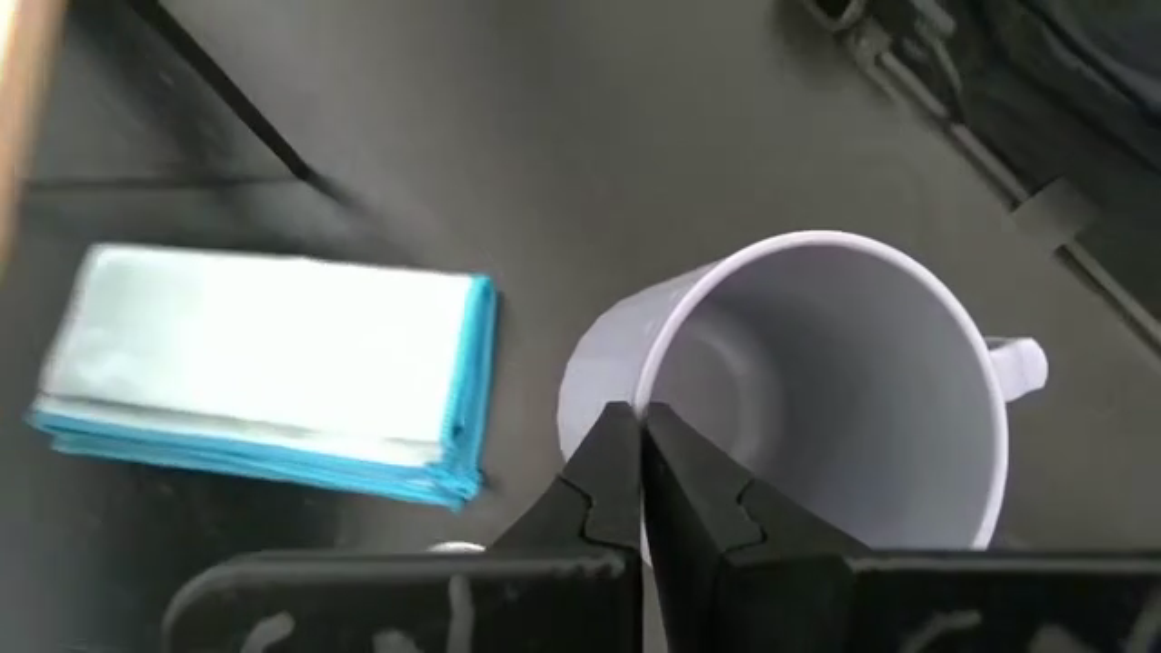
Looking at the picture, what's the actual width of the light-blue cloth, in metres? 0.104
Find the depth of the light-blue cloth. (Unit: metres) 0.269
